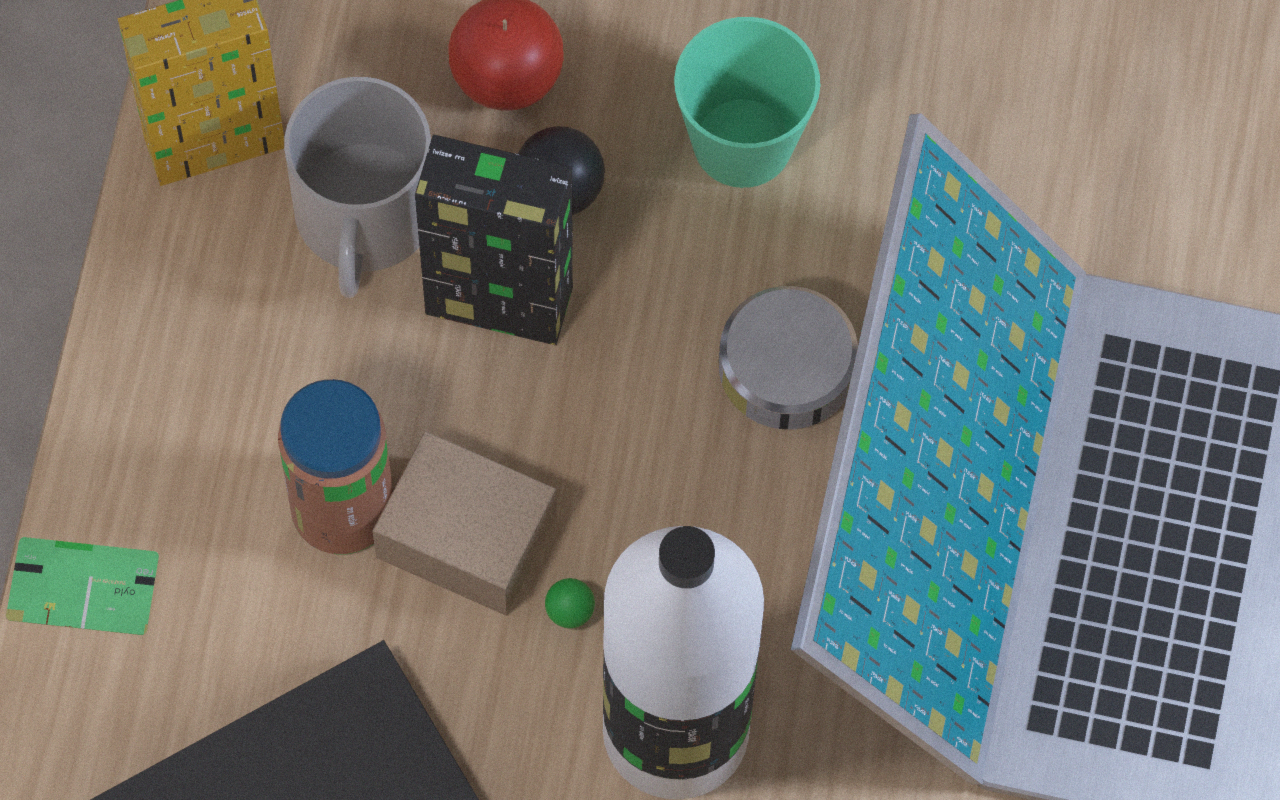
[INFO] the card at (82, 586) z-depth (m): 2.62
[INFO] lens-to-jar at (335, 465) distance (m): 2.50
[INFO] the ball at (569, 603) depth estimate (m): 2.59
[INFO] the laptop at (1052, 512) camera range (m): 2.64
[INFO] pixel (1258, 771) camera depth (m): 2.58
[INFO] the laptop at (1052, 512) / the jar at (335, 465) distance (m): 0.45
